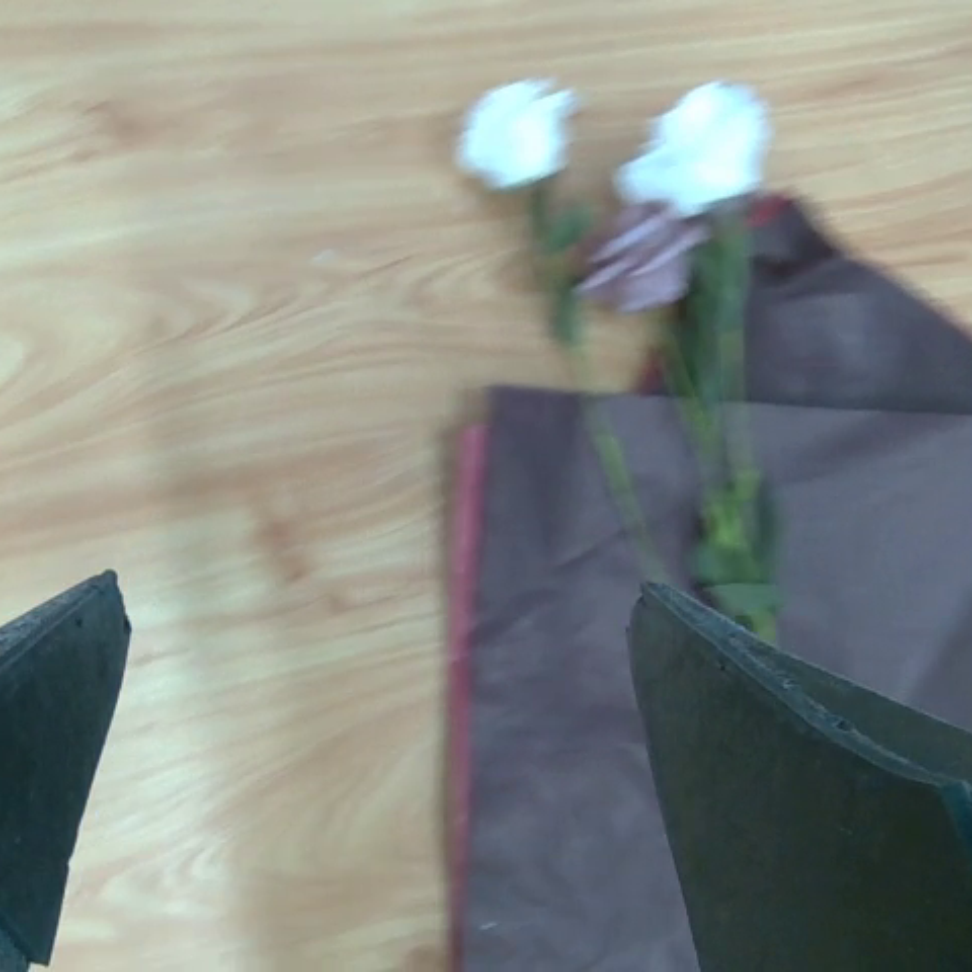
* **camera range to the maroon wrapping paper located at (968,495) (millimeters):** 349
* **the maroon wrapping paper located at (968,495) L/R:** right
